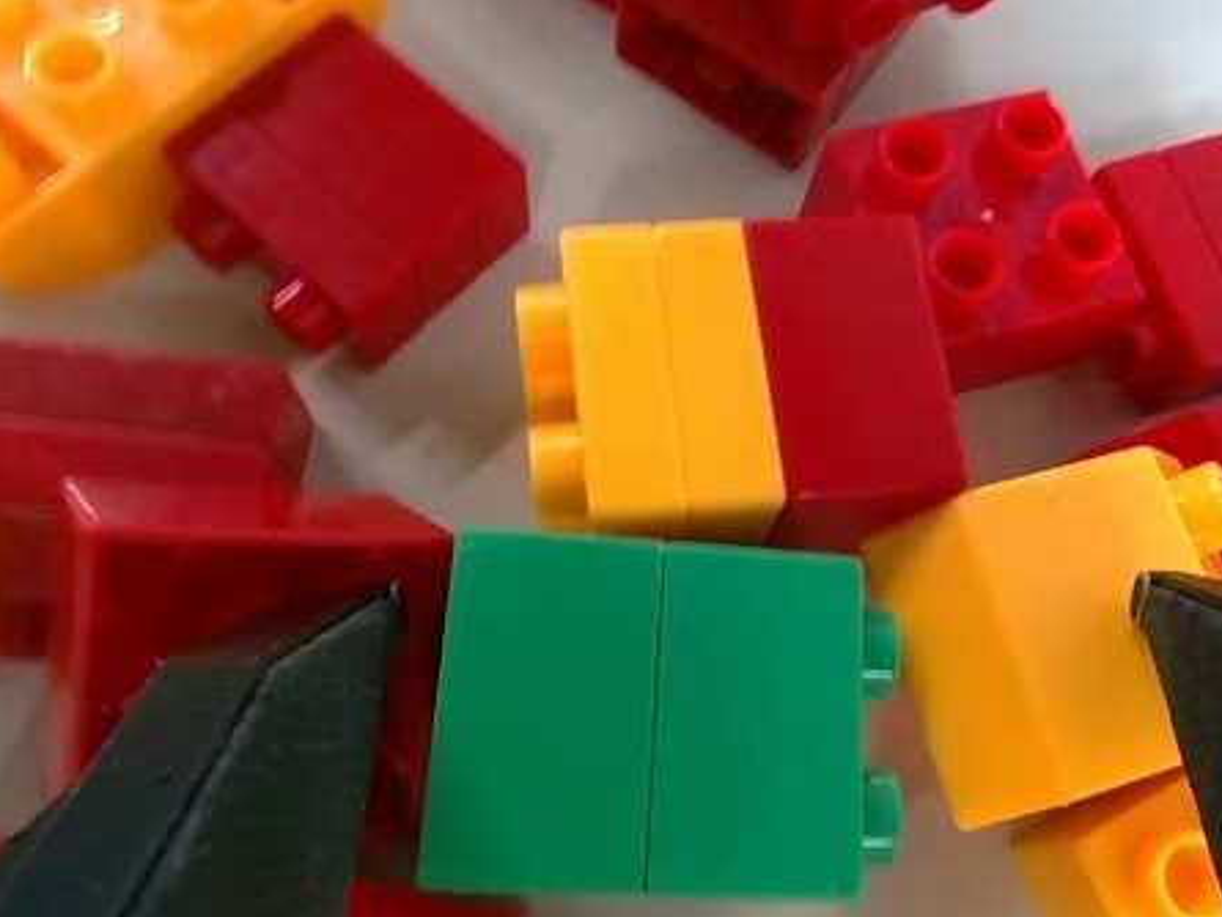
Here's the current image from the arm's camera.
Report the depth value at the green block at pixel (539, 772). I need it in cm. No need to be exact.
It's about 9 cm away.
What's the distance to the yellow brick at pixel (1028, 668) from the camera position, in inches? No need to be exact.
It's roughly 4 in from the lens.
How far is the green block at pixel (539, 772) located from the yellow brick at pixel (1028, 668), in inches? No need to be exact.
Just about 2 in.
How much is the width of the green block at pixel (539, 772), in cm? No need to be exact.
It measures about 2 cm.
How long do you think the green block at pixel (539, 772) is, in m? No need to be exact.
Around 0.03 m, longest side.
